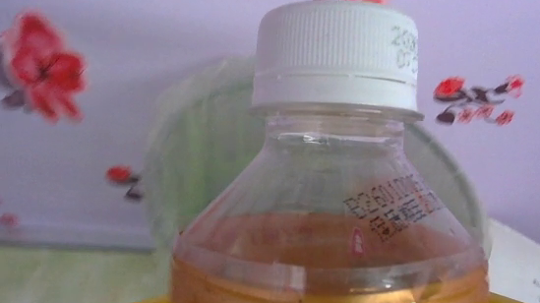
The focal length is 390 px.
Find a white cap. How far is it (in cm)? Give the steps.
Pixel: (329, 51)
Edge pixels: (334, 102), (338, 0)
Span in pixels = √((338 − 334)² + (102 − 0)²) = 102 px
Actual span ≈ 2.1 cm
Distance from the camera = focal length × actual span ÷ span in pixels = 390 × 2.1 ÷ 102 = 8.0 cm
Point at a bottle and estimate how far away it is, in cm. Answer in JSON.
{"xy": [329, 277], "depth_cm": 5.9}
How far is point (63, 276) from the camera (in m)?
0.468
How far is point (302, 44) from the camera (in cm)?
7.9
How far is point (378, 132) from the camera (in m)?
0.082
